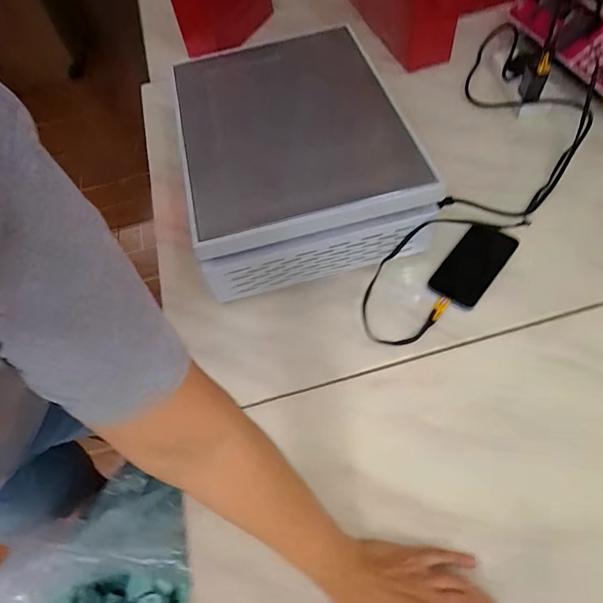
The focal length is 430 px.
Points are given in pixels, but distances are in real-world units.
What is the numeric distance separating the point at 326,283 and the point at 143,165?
0.463m

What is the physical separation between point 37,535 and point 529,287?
0.740 m

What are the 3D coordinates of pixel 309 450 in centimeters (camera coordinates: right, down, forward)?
(1.0, 17.3, 50.0)

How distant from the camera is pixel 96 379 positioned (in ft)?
0.759

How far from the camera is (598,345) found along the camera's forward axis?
0.544 meters

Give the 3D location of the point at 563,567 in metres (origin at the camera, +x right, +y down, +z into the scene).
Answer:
(0.252, 0.256, 0.415)

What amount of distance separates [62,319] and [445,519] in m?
0.423

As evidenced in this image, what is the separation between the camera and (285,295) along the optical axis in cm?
60.3

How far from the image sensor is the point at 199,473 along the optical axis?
299 mm

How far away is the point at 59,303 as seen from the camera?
206 mm

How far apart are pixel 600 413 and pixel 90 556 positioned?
0.641 m

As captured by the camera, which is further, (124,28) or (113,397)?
(124,28)

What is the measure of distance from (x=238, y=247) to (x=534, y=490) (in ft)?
1.402

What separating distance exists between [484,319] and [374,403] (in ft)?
0.619

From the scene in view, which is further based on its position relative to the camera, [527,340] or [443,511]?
[527,340]

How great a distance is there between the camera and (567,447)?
48.1 centimetres

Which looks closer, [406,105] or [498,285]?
[498,285]

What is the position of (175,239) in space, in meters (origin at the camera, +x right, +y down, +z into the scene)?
(-0.203, -0.100, 0.696)

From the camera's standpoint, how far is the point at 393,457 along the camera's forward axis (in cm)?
49.2

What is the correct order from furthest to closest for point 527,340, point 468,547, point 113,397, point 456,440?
1. point 527,340
2. point 456,440
3. point 468,547
4. point 113,397

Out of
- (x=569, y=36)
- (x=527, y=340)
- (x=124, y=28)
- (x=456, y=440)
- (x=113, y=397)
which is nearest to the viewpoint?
(x=113, y=397)

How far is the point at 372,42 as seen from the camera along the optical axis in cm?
93.4

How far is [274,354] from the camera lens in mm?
571
